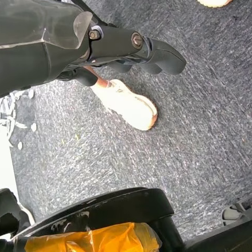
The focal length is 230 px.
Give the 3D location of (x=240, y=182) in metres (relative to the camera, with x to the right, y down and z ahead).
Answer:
(0.283, 0.138, 0.564)

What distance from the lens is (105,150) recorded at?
0.878 metres

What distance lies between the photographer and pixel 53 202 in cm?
105.8

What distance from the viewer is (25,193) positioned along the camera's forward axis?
1247 mm

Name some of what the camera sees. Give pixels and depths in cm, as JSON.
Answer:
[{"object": "white sneaker", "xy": [125, 104], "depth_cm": 77.9}]

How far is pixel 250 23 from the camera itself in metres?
0.596

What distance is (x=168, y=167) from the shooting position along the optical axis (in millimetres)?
695

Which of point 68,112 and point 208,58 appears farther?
point 68,112

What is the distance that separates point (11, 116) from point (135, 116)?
1.064 meters

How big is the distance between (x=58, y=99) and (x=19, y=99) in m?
0.461

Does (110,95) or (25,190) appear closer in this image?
(110,95)

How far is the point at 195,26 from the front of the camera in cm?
70.0

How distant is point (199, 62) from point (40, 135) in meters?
0.902

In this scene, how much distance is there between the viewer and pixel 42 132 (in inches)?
47.49

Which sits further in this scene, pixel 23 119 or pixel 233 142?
pixel 23 119

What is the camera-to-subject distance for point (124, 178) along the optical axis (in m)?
0.799

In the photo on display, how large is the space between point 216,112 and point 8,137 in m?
1.340

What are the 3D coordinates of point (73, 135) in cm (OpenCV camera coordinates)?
(-24.0, 4.2, 102.3)
